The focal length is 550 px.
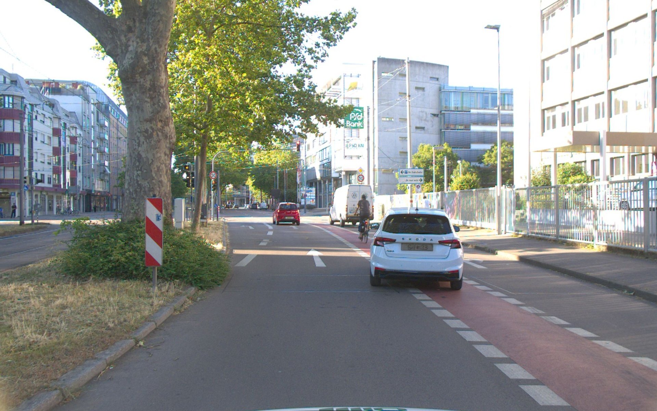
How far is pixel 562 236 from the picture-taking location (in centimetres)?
1912

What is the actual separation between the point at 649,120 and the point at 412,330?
136 feet

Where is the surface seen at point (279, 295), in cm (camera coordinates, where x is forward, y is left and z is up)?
(911, 90, -146)

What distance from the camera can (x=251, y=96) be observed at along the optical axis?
19.6 metres

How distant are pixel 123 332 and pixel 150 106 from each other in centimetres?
606

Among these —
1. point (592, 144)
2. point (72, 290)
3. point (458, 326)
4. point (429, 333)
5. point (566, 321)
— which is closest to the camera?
point (429, 333)

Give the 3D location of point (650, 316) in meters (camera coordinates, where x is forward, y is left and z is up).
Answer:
(8.05, -4.61, -1.59)

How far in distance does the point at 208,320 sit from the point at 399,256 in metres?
3.73

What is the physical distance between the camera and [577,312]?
8252mm

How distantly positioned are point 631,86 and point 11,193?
224 ft

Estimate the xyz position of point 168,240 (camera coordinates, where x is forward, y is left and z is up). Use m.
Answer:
(10.39, 3.12, -0.68)

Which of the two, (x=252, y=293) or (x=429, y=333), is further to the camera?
(x=252, y=293)

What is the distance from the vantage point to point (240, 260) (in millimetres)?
14301

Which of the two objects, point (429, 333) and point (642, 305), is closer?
point (429, 333)

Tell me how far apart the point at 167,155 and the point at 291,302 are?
4538mm

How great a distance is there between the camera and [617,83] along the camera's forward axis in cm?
4411

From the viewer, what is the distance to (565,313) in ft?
26.6

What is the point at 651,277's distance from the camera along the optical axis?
434 inches

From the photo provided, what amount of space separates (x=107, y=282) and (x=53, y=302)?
135 centimetres

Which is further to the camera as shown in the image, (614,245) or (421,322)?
(614,245)

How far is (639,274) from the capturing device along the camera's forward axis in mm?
11439

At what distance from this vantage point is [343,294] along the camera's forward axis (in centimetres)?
928

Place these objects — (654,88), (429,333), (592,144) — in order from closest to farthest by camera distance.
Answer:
(429,333)
(592,144)
(654,88)
